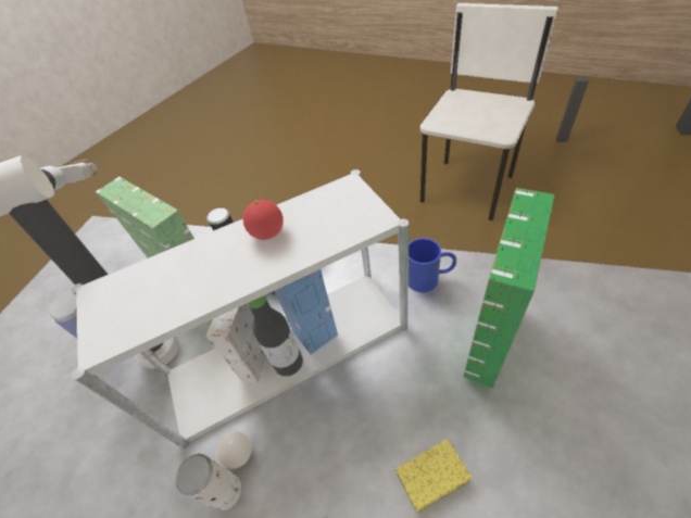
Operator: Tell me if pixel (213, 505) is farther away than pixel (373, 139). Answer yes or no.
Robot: no
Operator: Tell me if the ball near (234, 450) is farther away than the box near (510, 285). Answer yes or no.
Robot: yes
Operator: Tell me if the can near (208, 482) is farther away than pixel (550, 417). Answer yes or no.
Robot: no
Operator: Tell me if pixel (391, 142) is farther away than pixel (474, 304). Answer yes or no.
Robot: yes
